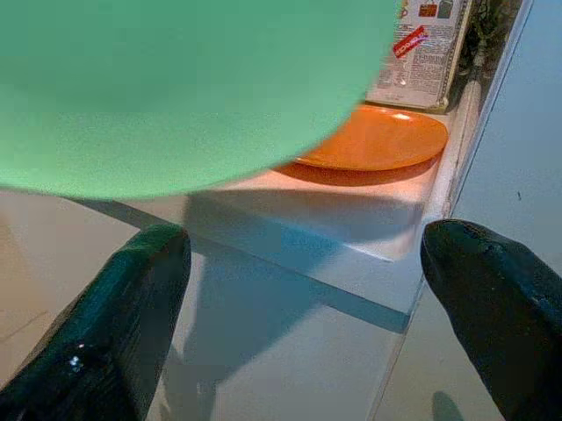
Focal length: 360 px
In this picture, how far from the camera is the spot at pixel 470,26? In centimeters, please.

42.4 centimetres

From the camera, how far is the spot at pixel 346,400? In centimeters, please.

28.2 centimetres

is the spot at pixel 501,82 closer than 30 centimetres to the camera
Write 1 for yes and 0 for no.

1

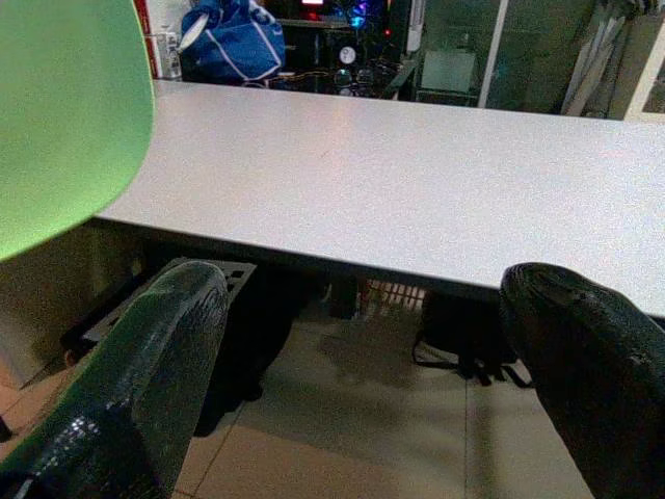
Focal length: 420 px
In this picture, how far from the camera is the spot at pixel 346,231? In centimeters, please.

39.1 centimetres

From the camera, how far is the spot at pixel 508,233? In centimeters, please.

39.2 centimetres

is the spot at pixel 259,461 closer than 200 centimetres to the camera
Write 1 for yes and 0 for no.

1

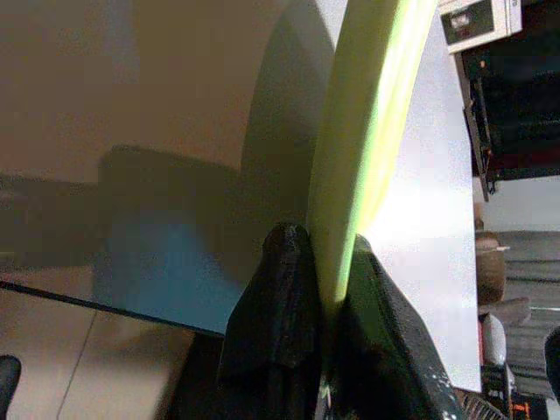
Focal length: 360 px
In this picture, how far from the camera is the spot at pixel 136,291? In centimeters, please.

9.9 centimetres

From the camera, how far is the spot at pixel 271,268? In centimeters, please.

6.8 centimetres

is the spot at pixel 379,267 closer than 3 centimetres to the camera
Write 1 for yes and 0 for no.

0

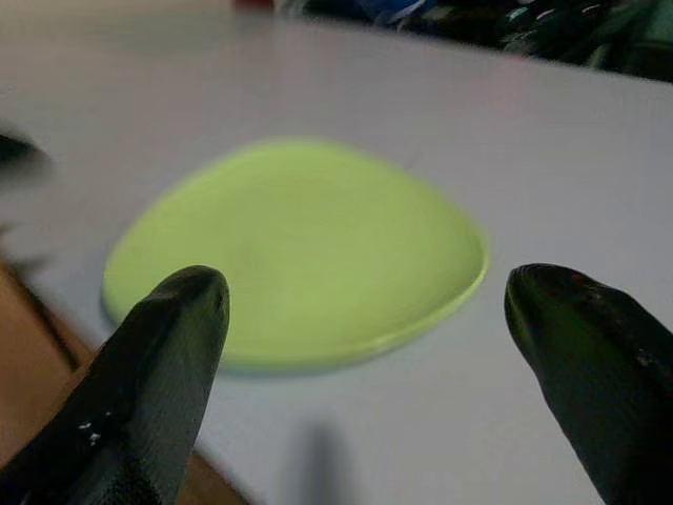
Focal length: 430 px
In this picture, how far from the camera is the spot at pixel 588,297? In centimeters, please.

7.7 centimetres

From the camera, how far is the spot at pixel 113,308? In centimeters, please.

22.9 centimetres

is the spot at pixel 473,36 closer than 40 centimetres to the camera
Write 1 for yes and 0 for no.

0

